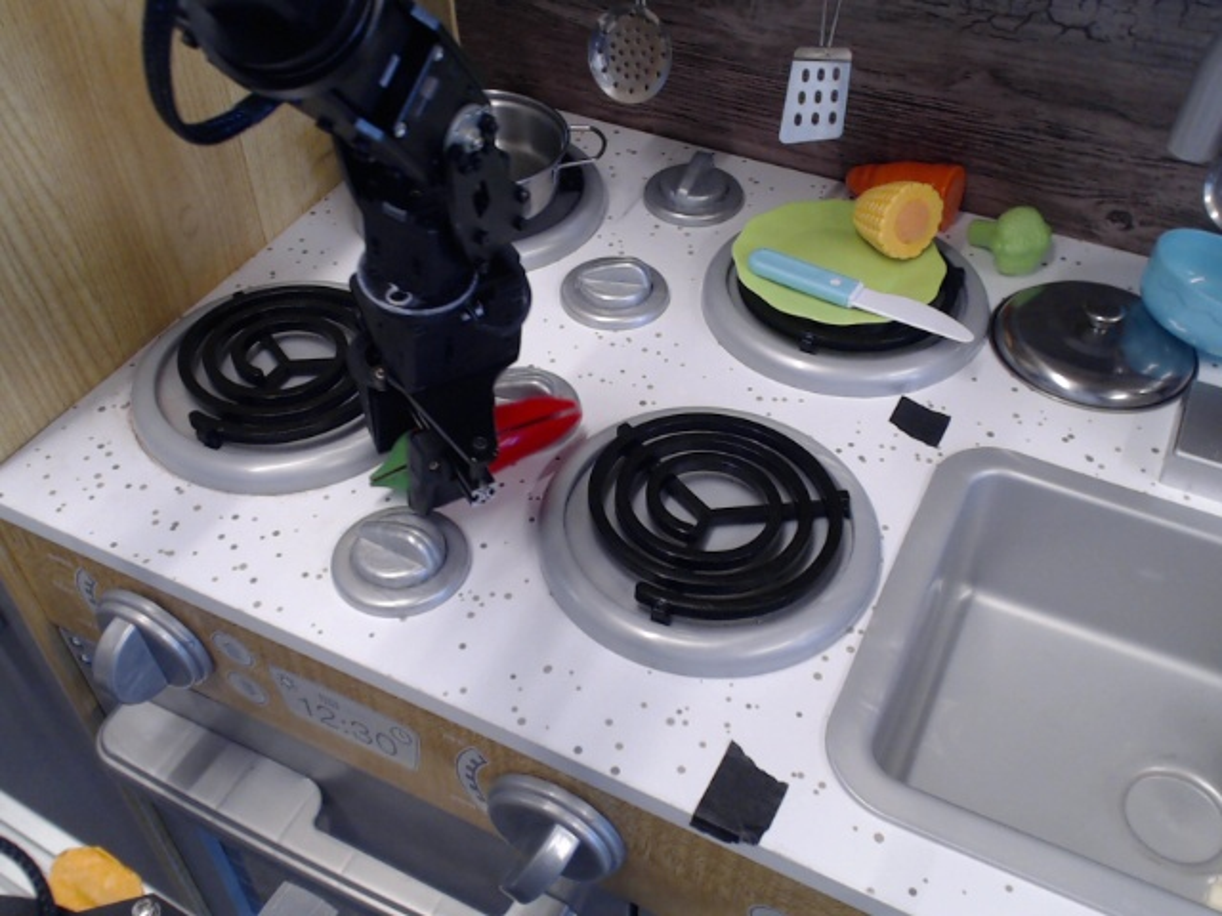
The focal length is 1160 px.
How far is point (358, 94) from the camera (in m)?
0.289
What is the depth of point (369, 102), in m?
0.295
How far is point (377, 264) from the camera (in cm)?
38.2
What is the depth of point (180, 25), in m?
0.283
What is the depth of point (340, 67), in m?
0.262
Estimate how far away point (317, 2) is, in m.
0.250
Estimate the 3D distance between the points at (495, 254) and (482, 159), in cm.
4.8
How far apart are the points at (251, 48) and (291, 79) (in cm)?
1.0
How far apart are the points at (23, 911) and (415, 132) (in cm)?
21.2
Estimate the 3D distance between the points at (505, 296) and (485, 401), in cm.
3.9
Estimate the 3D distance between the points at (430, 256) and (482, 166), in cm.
3.5
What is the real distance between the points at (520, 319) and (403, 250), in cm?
6.1
